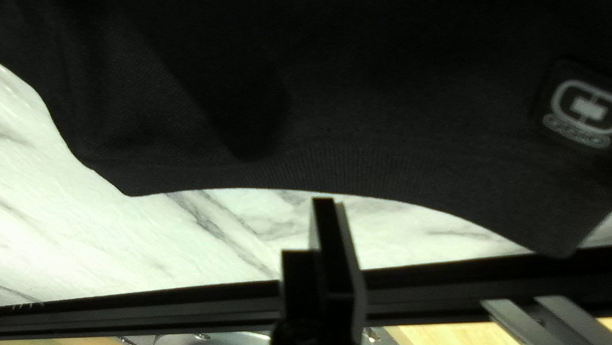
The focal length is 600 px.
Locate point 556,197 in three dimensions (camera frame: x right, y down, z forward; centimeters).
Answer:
(6.7, 0.7, 16.9)

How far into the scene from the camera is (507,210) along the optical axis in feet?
0.590

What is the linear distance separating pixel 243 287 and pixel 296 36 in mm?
156

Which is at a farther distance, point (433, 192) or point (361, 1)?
point (433, 192)

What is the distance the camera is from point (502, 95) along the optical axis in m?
0.153

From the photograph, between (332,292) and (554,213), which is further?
(554,213)

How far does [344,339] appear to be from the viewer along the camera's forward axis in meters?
0.100

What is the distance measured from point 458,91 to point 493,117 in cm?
1.3

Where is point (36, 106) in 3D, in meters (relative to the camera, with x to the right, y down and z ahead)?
(-0.088, -0.022, 0.193)

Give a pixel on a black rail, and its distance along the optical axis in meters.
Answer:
[168,303], 0.303 meters

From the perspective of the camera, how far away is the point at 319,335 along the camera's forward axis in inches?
3.97

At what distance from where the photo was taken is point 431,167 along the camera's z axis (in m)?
0.177

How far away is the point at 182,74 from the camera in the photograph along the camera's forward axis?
157 mm

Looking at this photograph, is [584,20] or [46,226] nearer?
[584,20]

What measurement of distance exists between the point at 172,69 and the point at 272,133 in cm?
3.2

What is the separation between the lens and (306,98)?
0.524 ft

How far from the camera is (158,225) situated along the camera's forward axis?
24.4cm
